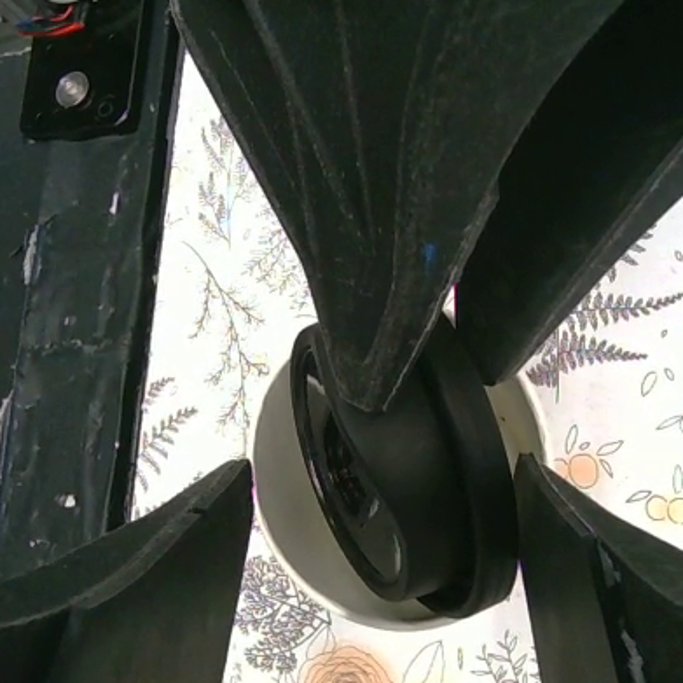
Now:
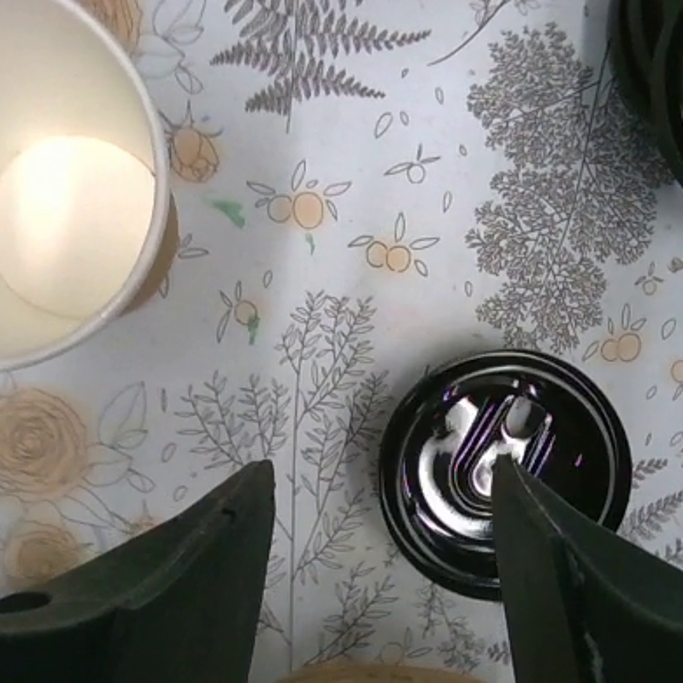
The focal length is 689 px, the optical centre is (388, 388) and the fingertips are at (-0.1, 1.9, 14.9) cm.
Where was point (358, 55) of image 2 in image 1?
[617, 324]
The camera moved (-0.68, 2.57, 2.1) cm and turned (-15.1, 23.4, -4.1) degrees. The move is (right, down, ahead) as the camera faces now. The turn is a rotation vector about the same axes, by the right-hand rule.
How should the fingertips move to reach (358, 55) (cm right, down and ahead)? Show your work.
In image 1: (617, 324)
Lens distortion: small
With the camera's turn undone = (617, 324) rotated by (15.1, -23.4, 4.1) degrees = (341, 145)
Disparity in y = 145 - 55 = 90 px
Pixels from centre = 145 - 388 = -243 px
Depth = (focal length * move down - pixels from centre * move ahead) / disparity = (689 * 2.57 - (-243) * 2.1) / 90 = (1770.73 - (-510.3)) / 90 = 2281.03 / 90 = 25.3 cm
Right of the camera = (x - centre x) * depth / focal length = (358 - 388) * 25.3 / 689 = -1.1 cm
Down from the camera = (y - centre y) * depth / focal length = (55 - 388) * 25.3 / 689 = -12.2 cm
Offset = (right, down, depth) - fingertips = (-1.1, -12.2, 25.3) - (-0.1, 1.9, 14.9) = (-1.0, -14.1, 10.4) cm
Between the fingers? no
